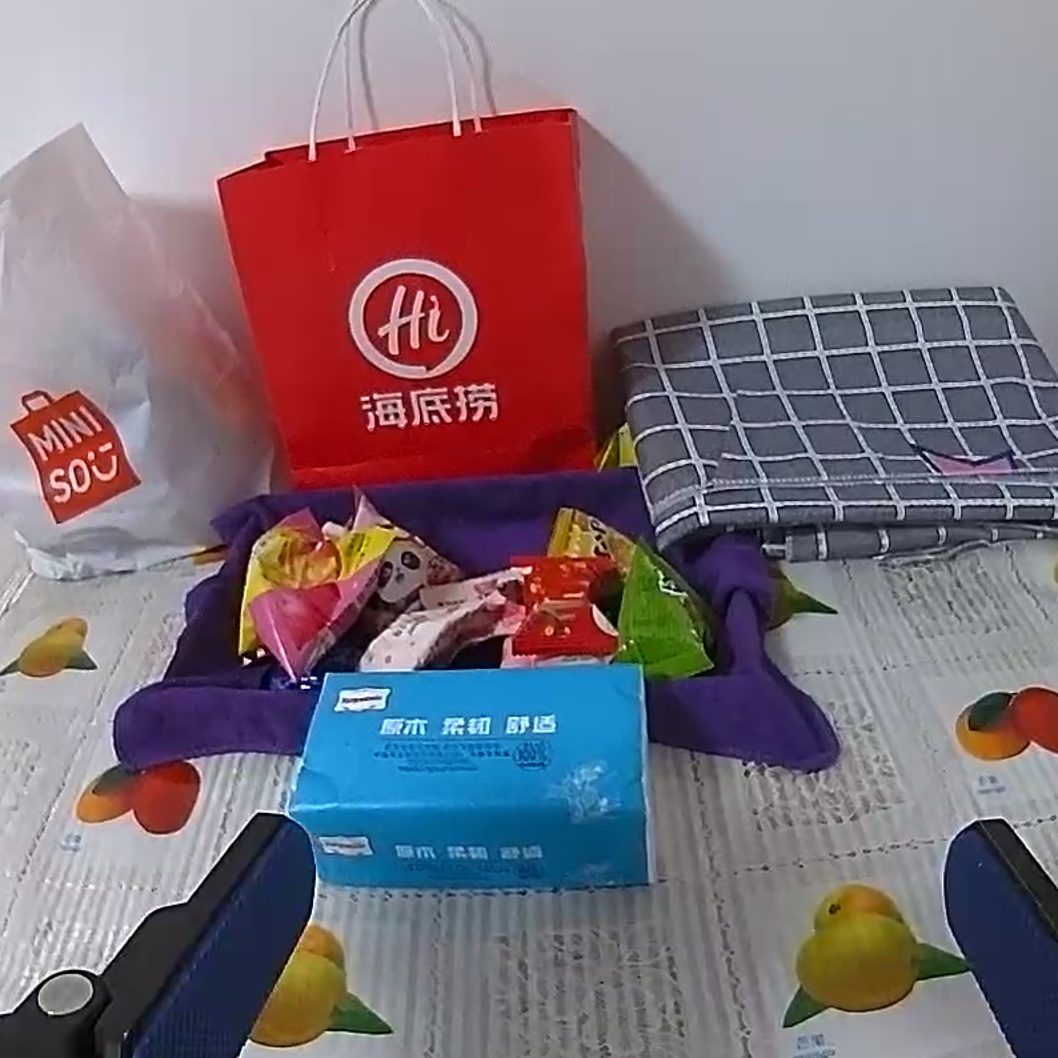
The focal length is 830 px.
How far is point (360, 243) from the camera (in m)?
0.458
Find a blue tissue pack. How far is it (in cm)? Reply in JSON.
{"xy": [432, 781], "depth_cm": 32.7}
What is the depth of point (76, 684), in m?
0.457
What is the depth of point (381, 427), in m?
0.545
